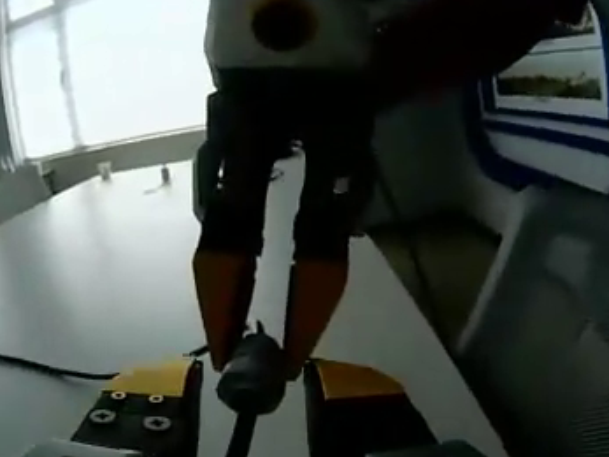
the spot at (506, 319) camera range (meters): 0.27
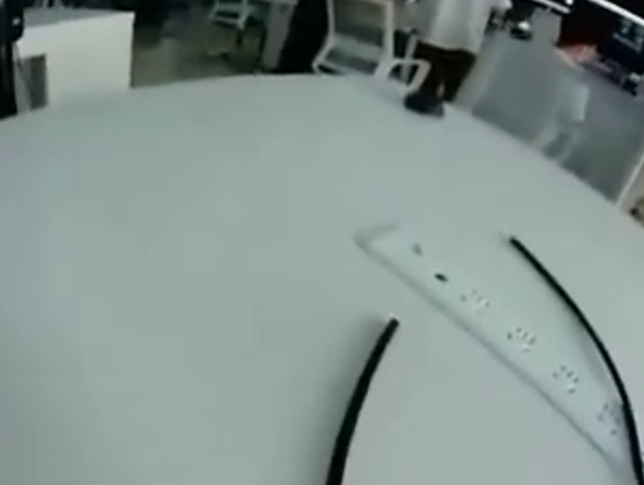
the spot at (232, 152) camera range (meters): 0.44
